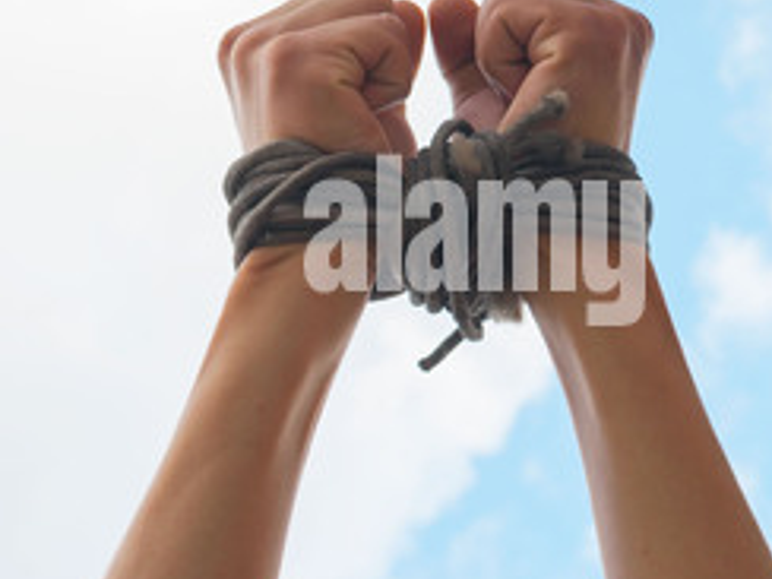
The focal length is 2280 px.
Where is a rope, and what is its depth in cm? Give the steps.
Position in the image: (447, 162)
Edges: (229, 216), (647, 197)
Size in the image = √((647 - 229)² + (216 - 197)²) = 418 px
Real size ≈ 17.5 cm
Distance = focal length · real size / size in the image = 2280 · 17.5 / 418 = 95.5 cm
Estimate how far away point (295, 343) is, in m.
0.88
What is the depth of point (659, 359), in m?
0.87
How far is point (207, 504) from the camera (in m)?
0.81
